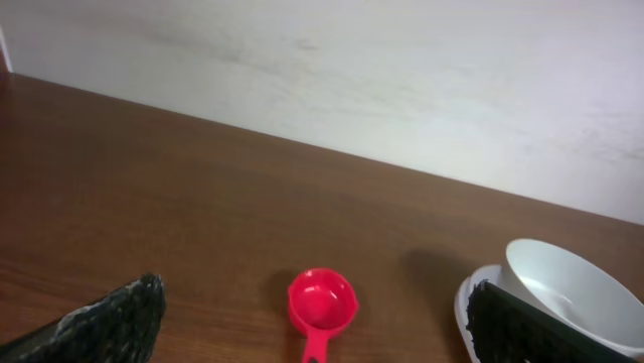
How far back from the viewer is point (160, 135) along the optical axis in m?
0.509

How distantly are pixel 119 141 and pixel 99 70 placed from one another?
0.696 ft

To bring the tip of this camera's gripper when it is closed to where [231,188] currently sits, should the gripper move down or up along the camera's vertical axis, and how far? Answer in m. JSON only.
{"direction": "up", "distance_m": 0.026}

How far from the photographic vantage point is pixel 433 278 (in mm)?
377

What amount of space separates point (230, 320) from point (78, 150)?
0.325 m

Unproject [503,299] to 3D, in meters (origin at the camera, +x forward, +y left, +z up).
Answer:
(0.080, -0.044, -0.029)

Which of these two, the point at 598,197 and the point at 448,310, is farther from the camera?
the point at 598,197

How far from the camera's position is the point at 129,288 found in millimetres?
80

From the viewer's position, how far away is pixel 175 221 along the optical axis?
0.355 metres

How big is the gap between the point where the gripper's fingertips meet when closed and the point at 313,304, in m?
0.215

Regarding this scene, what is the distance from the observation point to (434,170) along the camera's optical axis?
2.131 feet

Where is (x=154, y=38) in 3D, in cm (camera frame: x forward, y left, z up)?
(54.9, 28.6, 24.2)

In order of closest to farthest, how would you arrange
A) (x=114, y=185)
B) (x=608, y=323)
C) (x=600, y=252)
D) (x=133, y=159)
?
(x=608, y=323) < (x=114, y=185) < (x=133, y=159) < (x=600, y=252)

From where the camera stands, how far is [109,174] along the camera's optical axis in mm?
395

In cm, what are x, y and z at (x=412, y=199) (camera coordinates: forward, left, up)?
(53.6, -14.6, -2.8)

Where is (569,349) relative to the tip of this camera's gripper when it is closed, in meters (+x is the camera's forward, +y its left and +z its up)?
(-0.036, -0.046, 0.003)

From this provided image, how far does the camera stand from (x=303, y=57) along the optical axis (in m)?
0.557

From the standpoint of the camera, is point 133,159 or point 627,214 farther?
point 627,214

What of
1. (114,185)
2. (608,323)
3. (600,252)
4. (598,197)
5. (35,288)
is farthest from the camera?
(598,197)

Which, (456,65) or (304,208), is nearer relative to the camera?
(304,208)

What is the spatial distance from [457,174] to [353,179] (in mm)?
243

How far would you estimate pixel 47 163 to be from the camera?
1.255 feet

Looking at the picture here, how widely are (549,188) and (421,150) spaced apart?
283 millimetres

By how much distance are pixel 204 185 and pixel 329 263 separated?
195 millimetres

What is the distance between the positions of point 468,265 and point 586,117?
404 mm

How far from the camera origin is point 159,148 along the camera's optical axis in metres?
0.475

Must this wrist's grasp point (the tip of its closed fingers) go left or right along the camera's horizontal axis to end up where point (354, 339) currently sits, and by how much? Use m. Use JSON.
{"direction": "right", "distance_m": 0.029}
